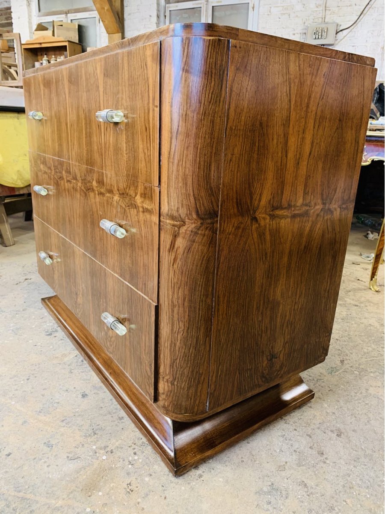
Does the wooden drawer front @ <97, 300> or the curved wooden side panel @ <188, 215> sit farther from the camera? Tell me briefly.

the wooden drawer front

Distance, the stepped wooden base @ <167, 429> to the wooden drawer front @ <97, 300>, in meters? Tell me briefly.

roughly 0.354 metres

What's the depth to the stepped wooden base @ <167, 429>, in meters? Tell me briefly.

It's 1.099 metres away.

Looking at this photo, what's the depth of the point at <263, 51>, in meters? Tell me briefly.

Depth: 0.886 metres.

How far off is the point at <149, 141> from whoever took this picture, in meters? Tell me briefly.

The camera is 0.920 metres from the point at <149, 141>.

